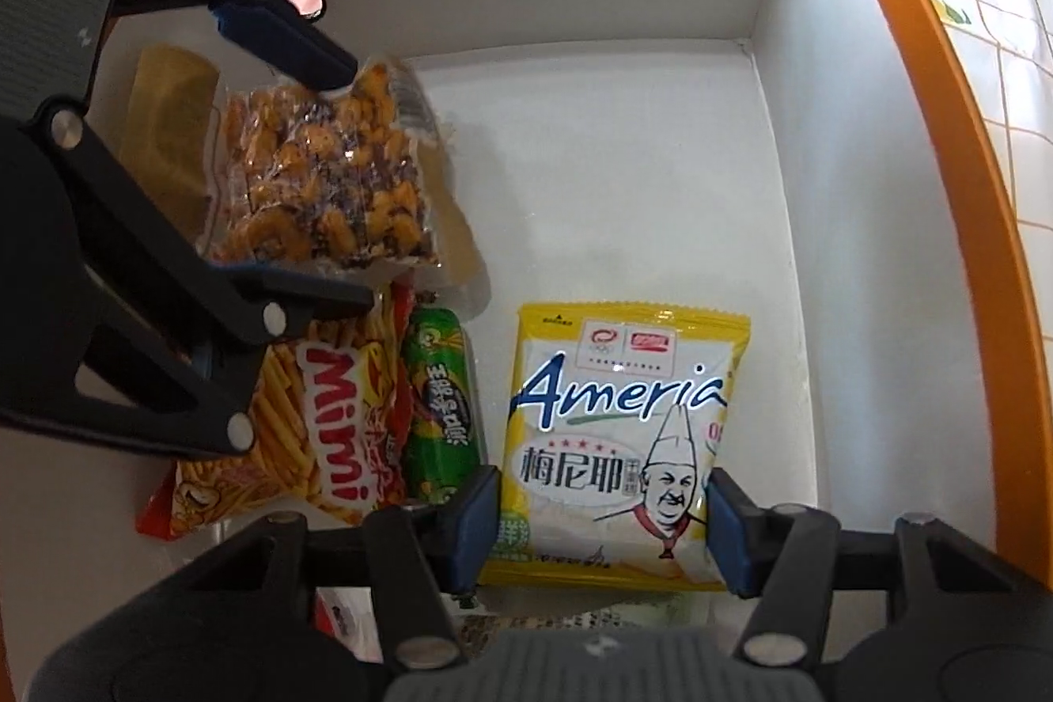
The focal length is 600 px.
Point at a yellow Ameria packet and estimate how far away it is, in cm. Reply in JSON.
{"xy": [624, 440], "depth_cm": 13.9}
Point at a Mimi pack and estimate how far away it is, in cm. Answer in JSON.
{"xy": [326, 431], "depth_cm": 15.0}
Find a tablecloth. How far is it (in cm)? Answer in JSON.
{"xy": [1031, 123], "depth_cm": 21.2}
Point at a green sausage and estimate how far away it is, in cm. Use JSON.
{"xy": [442, 407], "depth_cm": 17.5}
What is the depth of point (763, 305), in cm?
19.3
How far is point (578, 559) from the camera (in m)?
0.134
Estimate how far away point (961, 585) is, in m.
0.069
